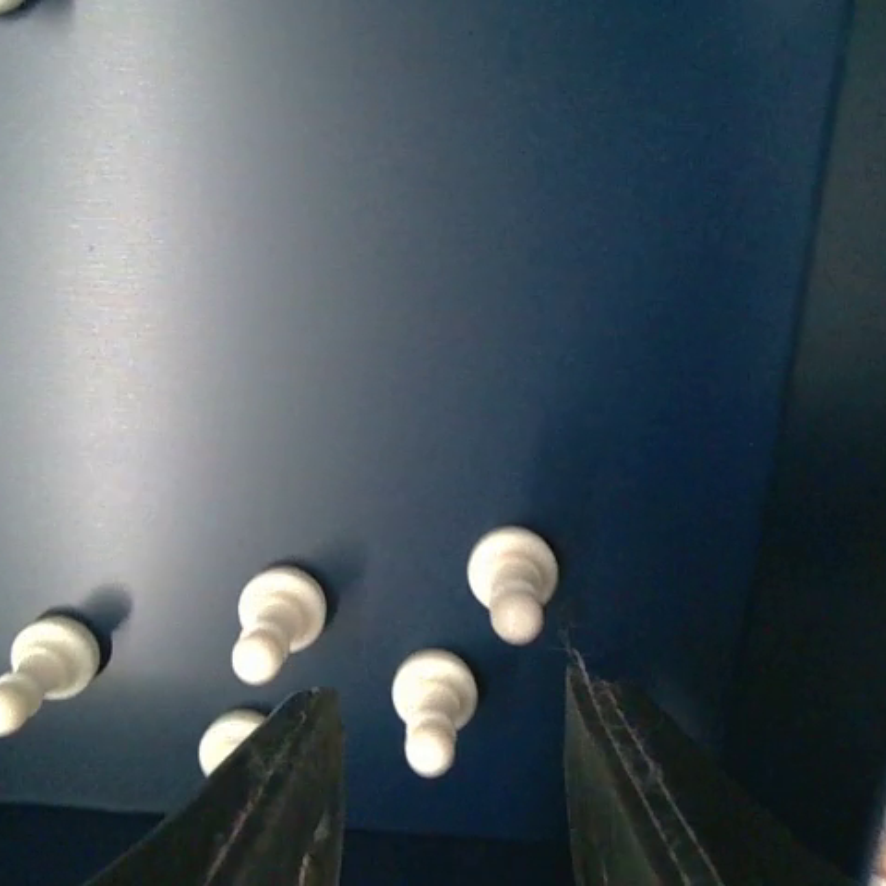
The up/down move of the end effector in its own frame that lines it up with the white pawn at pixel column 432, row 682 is 3.0 cm down.
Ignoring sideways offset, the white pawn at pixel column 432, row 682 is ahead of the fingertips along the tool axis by 4.2 cm.
